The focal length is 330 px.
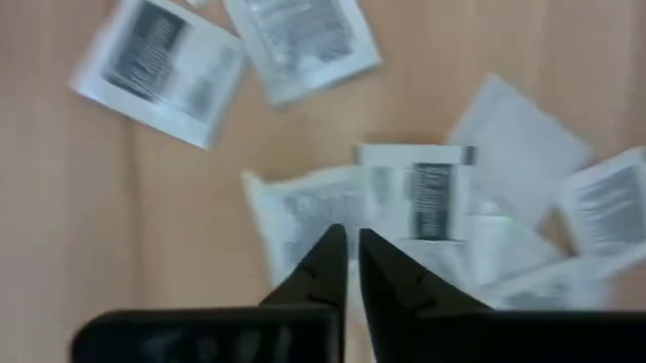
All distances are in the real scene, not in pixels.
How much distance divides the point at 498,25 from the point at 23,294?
0.795 ft

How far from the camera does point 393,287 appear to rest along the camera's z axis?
6.8cm

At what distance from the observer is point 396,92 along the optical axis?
149 mm

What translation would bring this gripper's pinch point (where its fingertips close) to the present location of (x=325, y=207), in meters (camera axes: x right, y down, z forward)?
(-0.010, -0.009, 0.037)

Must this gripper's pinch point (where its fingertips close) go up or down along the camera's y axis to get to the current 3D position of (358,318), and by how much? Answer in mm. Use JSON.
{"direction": "down", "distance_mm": 44}

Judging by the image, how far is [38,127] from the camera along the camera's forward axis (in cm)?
13.3

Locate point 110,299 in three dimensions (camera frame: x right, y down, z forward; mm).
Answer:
(-95, 51, 142)

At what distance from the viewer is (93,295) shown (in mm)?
141

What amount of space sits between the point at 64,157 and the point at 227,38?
3.33 inches

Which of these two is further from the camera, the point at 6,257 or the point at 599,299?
the point at 599,299

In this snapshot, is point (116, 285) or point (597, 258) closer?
point (116, 285)

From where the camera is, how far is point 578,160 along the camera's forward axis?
16.1 centimetres

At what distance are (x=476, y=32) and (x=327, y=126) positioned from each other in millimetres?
83

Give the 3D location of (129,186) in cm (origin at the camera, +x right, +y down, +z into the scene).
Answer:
(-8.4, 0.1, 13.9)

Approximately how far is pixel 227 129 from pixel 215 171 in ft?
0.06

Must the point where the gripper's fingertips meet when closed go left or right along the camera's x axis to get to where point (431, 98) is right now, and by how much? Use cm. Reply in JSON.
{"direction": "right", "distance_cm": 3.9}

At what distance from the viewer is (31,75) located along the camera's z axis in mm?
131

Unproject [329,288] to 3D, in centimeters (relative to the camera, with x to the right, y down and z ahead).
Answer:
(0.1, 2.1, 6.6)

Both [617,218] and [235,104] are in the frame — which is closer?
[235,104]

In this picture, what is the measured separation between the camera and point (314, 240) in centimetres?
14.8

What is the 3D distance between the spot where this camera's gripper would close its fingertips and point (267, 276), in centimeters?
5.8

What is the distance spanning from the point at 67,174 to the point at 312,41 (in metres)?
0.12

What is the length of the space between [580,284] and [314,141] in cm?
15.5

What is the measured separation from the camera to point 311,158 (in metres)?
0.15

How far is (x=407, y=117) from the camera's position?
150mm
